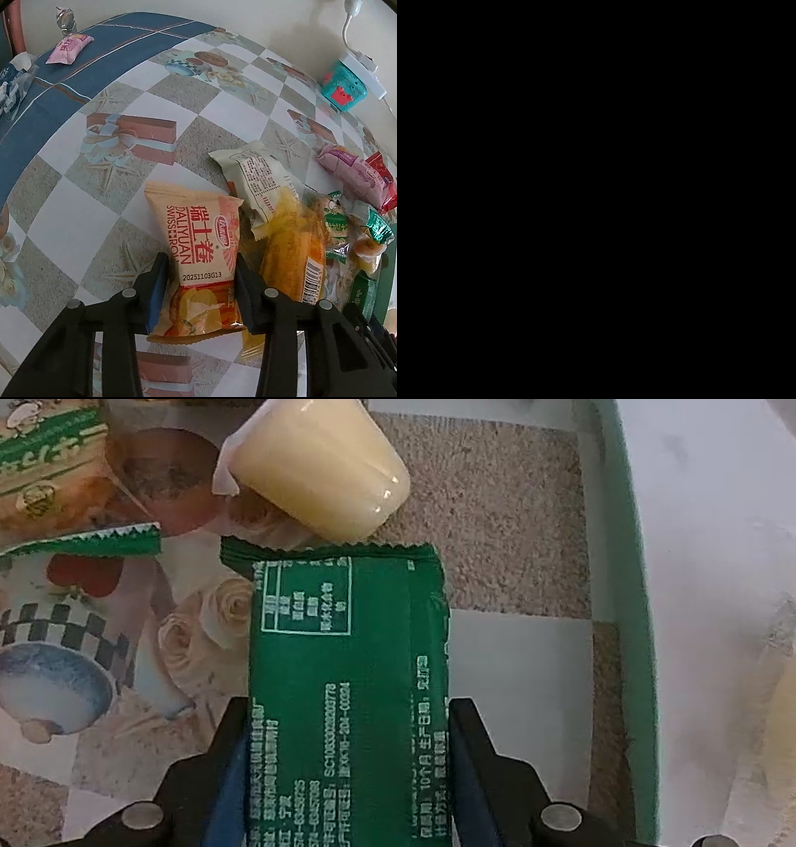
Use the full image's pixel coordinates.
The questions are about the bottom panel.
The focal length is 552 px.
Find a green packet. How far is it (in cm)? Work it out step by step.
Pixel: (349, 707)
Opposite edges: (246, 725), (448, 721)
Apparent size = √((448 − 246)² + (725 − 721)²) = 202 px
Real size ≈ 4.0 cm
Distance = focal length × real size ÷ apparent size = 552 × 4.0 ÷ 202 = 10.9 cm
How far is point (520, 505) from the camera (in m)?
0.15
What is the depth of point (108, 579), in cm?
15.0
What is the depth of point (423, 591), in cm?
11.6
